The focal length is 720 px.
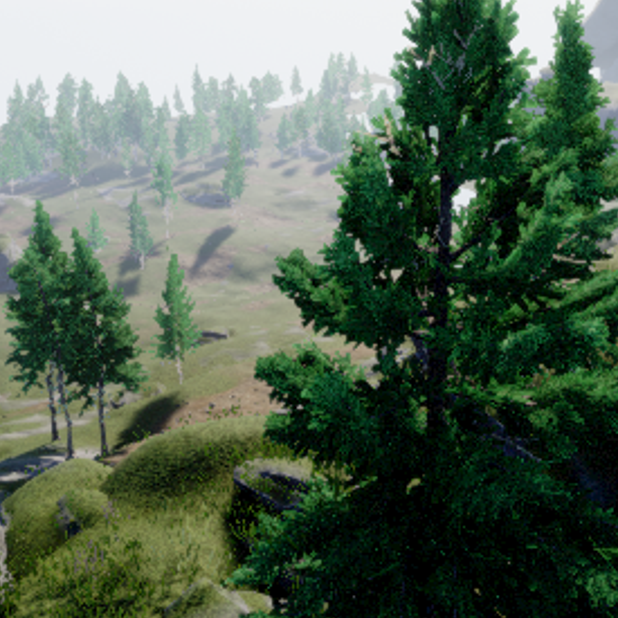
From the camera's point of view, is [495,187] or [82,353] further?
[82,353]

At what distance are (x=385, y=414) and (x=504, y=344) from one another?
1896 millimetres

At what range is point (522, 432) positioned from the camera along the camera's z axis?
28.9 feet

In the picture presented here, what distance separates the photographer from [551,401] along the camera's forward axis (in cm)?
875

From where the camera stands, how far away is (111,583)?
1588cm

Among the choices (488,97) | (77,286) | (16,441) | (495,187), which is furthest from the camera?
(16,441)

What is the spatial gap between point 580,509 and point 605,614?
1.69 m

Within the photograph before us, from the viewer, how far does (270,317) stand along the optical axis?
78.5 m

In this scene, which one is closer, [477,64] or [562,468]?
[477,64]

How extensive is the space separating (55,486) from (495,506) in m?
18.1

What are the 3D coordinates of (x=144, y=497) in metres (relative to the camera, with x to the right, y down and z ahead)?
(-4.26, 4.76, 19.47)

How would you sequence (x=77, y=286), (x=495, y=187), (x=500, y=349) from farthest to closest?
1. (x=77, y=286)
2. (x=495, y=187)
3. (x=500, y=349)

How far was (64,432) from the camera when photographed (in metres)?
51.8

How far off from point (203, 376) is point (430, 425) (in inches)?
1903

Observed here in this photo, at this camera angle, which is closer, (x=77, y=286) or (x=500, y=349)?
(x=500, y=349)

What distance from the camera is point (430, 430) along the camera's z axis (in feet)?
29.1

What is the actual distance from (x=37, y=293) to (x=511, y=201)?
35.0m

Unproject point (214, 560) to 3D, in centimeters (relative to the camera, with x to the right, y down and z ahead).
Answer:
(-208, 545, 1676)

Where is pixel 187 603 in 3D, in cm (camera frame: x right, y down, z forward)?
(-227, 540, 1425)

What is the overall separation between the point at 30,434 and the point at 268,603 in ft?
137

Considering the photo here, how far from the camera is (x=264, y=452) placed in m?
20.4

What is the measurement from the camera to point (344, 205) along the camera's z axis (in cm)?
797

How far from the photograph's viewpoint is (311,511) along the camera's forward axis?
8938 mm
